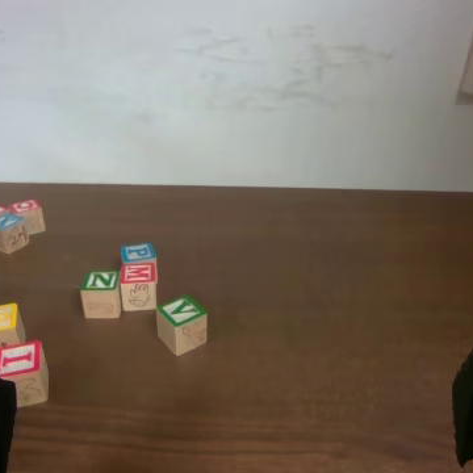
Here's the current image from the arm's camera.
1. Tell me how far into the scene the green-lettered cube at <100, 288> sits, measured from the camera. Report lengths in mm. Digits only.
361
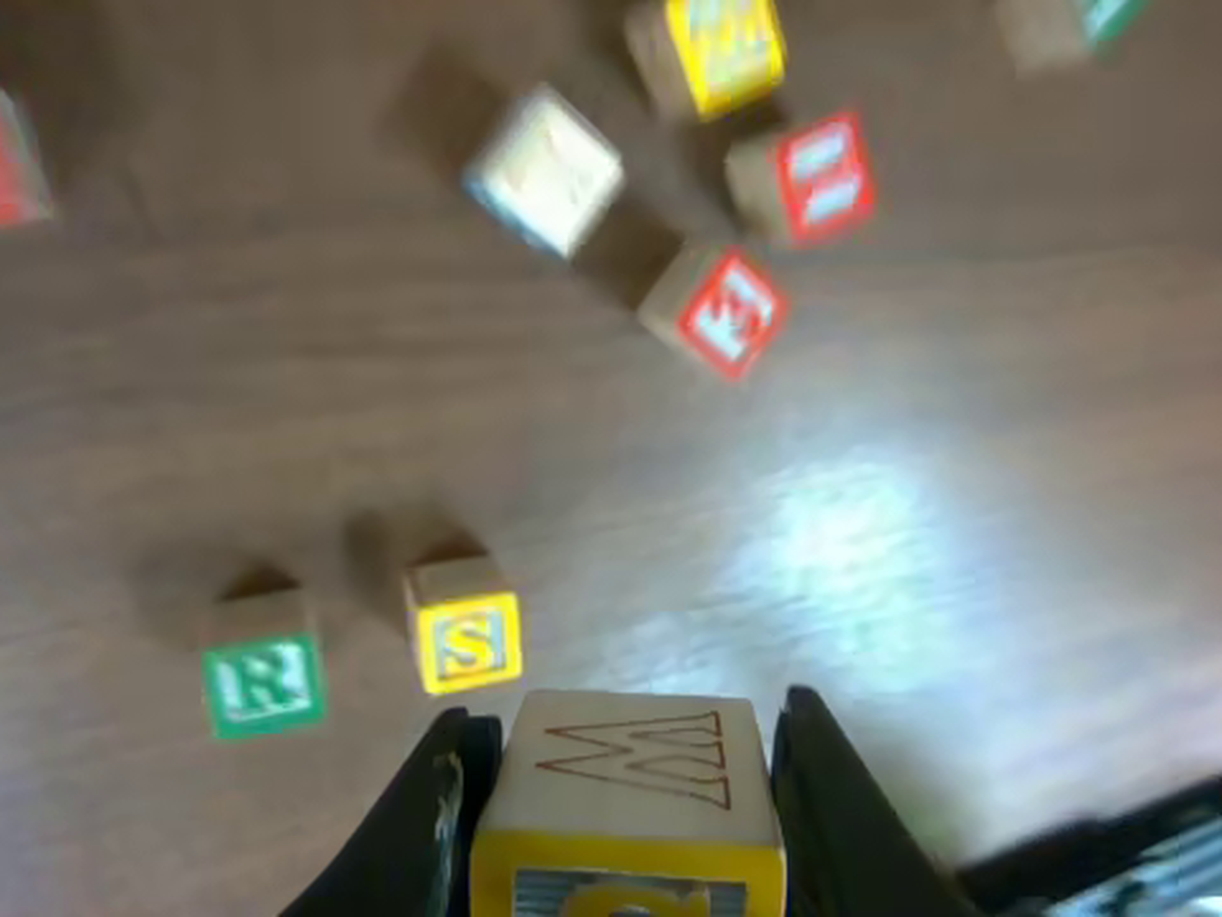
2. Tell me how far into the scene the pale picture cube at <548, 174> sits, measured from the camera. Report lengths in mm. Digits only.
224
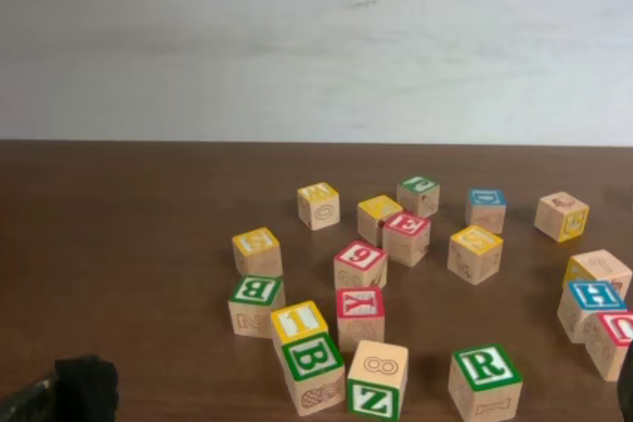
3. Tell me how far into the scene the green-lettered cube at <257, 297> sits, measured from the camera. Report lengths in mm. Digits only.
329
